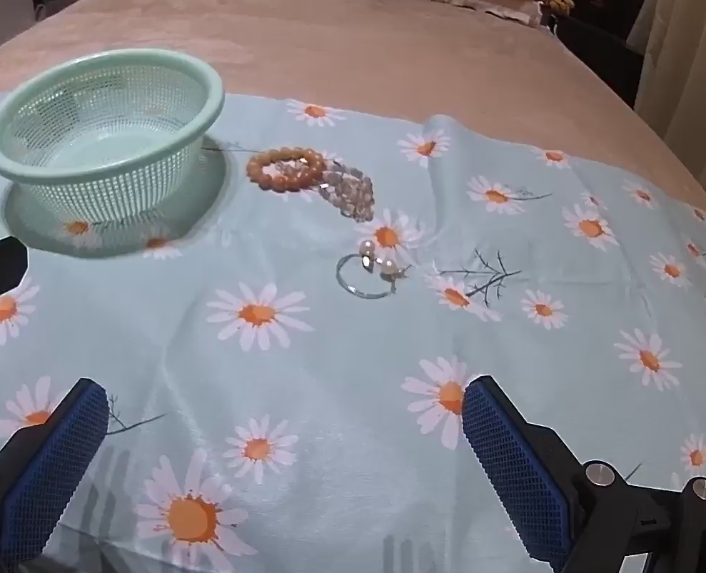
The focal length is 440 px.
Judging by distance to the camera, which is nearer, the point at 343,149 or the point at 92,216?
the point at 92,216

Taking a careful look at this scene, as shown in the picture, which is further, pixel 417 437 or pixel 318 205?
pixel 318 205

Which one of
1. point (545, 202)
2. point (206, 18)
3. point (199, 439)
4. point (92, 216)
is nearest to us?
point (199, 439)

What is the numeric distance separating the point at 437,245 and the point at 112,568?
12.47 inches

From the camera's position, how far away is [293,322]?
274 mm

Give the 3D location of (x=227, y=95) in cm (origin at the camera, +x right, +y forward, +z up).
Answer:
(-14.2, 46.6, 22.4)

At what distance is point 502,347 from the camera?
29.0 cm

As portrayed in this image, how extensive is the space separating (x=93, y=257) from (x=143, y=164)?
0.273 feet

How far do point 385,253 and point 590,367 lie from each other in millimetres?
181

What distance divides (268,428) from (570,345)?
223 millimetres

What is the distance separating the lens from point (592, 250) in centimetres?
36.8

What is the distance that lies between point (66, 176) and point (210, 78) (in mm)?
158

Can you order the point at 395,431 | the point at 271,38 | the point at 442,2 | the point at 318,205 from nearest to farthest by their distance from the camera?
1. the point at 395,431
2. the point at 318,205
3. the point at 271,38
4. the point at 442,2

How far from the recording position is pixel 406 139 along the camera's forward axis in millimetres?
455

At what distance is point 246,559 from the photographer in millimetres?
179

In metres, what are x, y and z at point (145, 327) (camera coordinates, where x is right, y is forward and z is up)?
(-0.127, 0.249, -0.027)

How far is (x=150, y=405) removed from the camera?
21.6 cm

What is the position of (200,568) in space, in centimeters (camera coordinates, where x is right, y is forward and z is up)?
(-6.7, 17.2, -13.9)

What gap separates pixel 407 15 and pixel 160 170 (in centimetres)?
92.7

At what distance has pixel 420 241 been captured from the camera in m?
0.35

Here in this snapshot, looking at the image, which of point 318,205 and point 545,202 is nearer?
point 318,205

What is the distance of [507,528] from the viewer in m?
0.20

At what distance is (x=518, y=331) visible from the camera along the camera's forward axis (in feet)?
1.00
